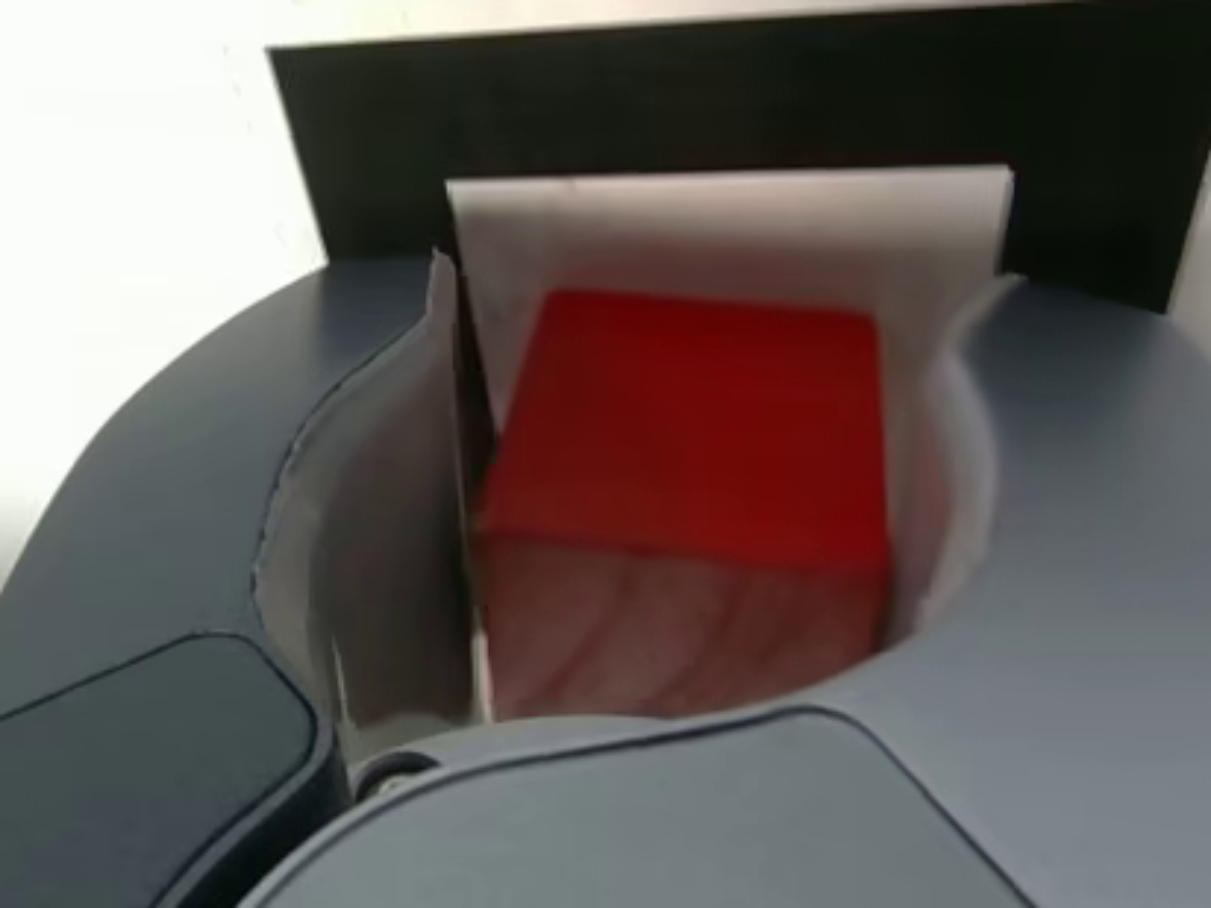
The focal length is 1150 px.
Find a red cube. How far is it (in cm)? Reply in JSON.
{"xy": [680, 530], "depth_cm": 11.1}
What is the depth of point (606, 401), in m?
0.128
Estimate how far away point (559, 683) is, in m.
0.124
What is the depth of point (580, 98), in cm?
12.6
